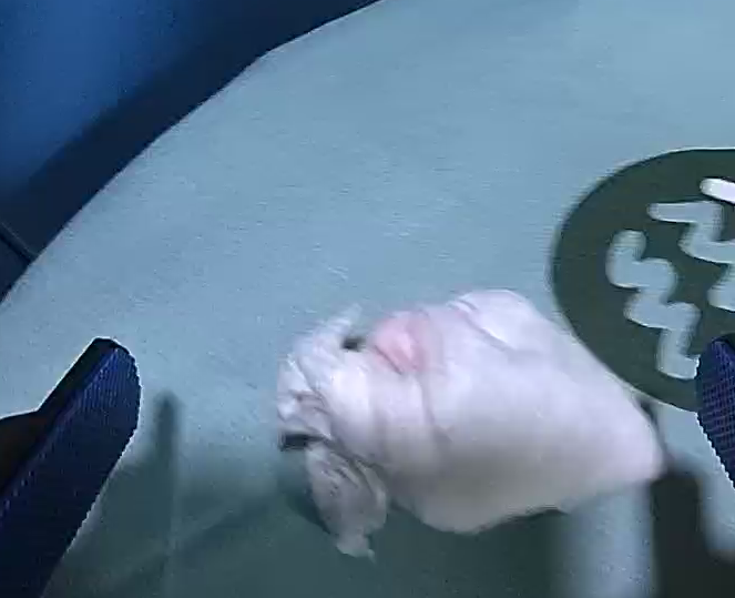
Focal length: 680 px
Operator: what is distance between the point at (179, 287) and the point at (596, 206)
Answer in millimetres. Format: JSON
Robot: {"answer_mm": 103}
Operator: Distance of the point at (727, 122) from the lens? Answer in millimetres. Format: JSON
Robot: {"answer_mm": 167}
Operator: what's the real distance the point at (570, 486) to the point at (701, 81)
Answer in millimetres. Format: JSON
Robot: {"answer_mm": 127}
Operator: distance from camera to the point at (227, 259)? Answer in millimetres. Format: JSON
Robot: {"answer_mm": 161}
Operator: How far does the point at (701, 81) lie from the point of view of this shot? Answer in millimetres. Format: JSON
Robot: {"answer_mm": 173}
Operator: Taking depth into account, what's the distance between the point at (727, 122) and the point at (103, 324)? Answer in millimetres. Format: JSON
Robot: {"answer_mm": 173}
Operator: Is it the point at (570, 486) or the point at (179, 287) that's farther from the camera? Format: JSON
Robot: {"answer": "point at (179, 287)"}
